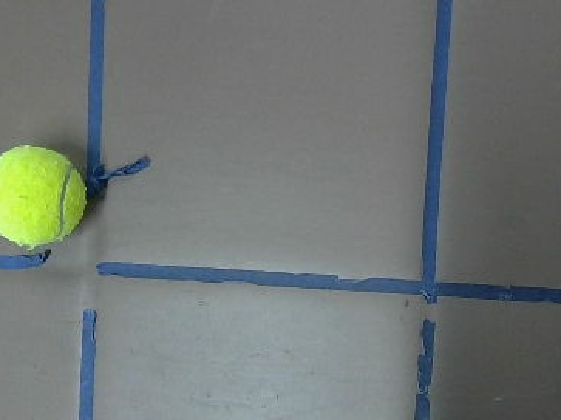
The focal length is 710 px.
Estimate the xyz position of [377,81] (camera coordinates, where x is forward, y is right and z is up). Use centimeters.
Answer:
(49.3, 6.7, 8.8)

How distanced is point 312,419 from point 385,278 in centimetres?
11.3

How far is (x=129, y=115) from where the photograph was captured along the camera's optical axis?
0.52 m

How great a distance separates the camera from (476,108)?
48.2cm

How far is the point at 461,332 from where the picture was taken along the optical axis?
1.580ft

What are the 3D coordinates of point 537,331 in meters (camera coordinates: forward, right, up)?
(0.473, 0.176, -0.083)

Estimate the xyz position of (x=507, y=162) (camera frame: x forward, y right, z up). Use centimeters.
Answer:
(47.8, 15.4, 3.2)

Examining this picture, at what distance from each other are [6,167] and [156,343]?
15.4cm

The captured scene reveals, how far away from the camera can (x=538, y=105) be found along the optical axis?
0.47 metres

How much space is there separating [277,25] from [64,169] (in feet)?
0.57

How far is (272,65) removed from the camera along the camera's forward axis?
50.5 centimetres

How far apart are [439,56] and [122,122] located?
22.6 centimetres

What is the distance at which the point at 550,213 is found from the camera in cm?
47.3

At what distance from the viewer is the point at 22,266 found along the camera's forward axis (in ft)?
1.75

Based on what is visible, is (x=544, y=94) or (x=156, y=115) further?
(x=156, y=115)

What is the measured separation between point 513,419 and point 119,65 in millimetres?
370

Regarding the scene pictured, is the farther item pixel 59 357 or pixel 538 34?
pixel 59 357

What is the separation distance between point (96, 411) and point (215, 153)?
206mm

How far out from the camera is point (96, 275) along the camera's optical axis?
1.722 ft

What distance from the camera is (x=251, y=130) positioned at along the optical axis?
19.97 inches
